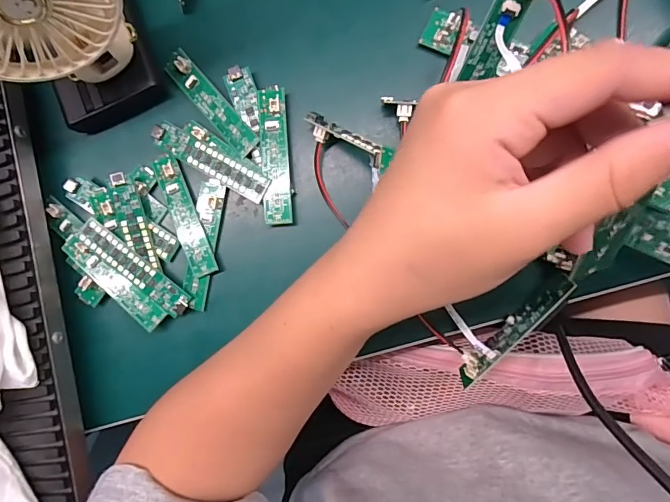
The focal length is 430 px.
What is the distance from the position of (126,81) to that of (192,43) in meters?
0.050

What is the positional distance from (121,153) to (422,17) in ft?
0.700

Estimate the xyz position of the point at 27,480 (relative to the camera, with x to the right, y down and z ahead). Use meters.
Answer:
(-0.188, 0.140, 0.251)

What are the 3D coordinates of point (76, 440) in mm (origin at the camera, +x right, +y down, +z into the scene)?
(-166, 122, 266)

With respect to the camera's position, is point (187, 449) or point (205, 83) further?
point (205, 83)

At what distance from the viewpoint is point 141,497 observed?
0.216m

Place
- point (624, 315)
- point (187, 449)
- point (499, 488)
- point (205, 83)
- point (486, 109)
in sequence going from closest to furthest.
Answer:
point (486, 109) → point (187, 449) → point (499, 488) → point (205, 83) → point (624, 315)

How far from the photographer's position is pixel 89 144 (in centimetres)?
28.8

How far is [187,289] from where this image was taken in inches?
10.96

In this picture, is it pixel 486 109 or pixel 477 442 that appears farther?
pixel 477 442

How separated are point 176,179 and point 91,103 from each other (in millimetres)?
72

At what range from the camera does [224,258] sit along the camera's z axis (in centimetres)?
28.2

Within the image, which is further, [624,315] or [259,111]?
[624,315]

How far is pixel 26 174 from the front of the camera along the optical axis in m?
0.266

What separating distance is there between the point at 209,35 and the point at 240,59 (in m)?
0.028

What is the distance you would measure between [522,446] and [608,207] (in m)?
0.191

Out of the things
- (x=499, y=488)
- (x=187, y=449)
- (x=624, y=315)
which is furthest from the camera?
(x=624, y=315)

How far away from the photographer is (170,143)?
0.899 ft

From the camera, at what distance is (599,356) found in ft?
1.001

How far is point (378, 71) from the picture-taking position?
0.270m

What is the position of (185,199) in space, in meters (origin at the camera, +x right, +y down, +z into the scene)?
(-0.097, -0.033, 0.275)

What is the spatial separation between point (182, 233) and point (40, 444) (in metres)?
0.156

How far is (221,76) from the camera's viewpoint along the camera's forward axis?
27.4 cm
